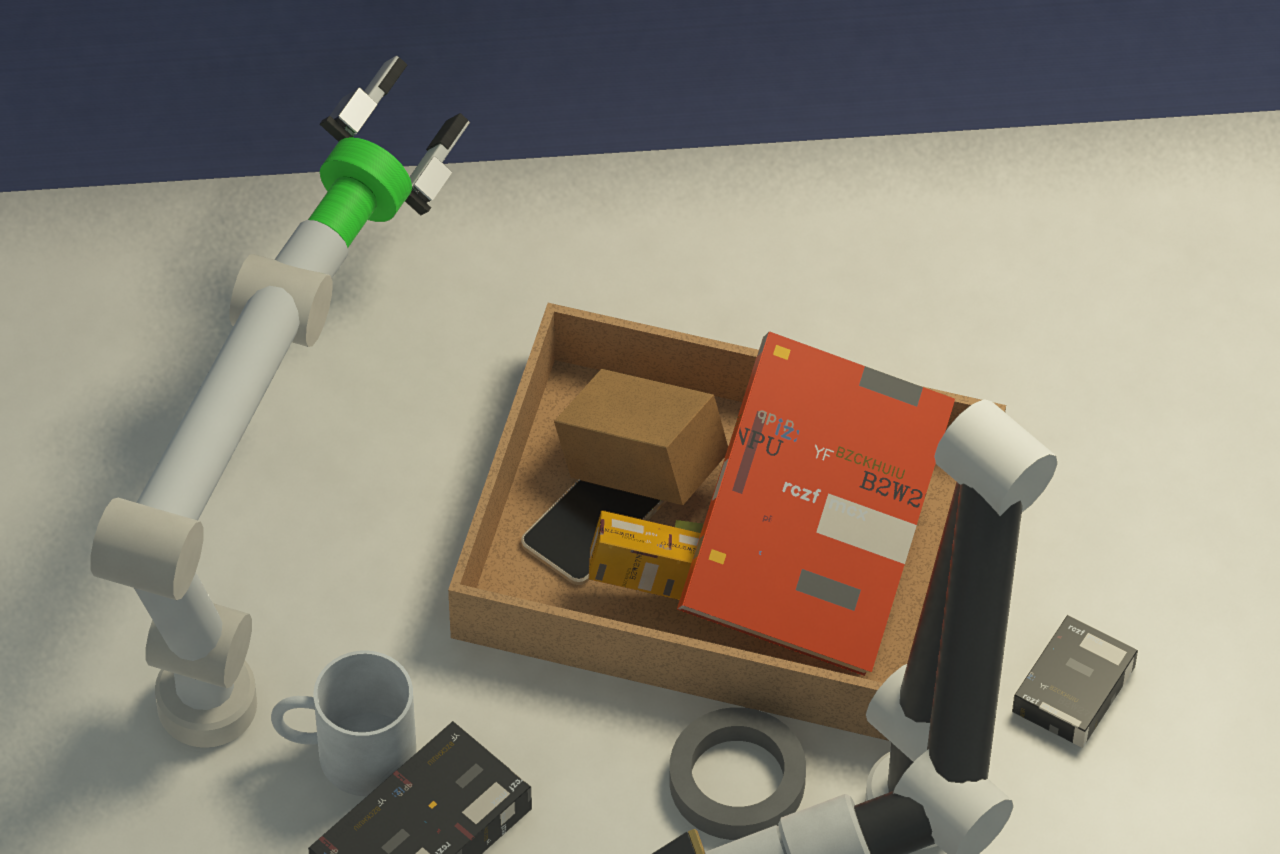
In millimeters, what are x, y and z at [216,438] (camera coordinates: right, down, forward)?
(-332, 9, 3981)

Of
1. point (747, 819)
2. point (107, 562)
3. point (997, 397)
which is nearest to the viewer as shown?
point (107, 562)

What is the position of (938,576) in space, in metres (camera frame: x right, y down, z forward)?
(0.227, 0.114, 3.863)

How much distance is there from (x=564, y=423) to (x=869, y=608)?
30.6 cm

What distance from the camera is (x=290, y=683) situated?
13.760 feet

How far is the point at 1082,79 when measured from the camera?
14.673 feet

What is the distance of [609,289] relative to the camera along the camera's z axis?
4.420m

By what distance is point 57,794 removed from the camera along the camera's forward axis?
13.562ft

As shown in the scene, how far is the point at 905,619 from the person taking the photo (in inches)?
166.46

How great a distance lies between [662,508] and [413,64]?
44.6 centimetres

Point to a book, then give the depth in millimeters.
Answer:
[816,504], 4169 millimeters

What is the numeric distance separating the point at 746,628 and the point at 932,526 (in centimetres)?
22.2

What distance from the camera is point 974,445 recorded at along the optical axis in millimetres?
3750

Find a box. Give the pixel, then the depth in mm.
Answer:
(642, 436), 4208 mm

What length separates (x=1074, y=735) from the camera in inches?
163.53

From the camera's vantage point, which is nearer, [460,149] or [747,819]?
[747,819]

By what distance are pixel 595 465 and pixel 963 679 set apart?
0.585 metres

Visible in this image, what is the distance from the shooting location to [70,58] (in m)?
4.330
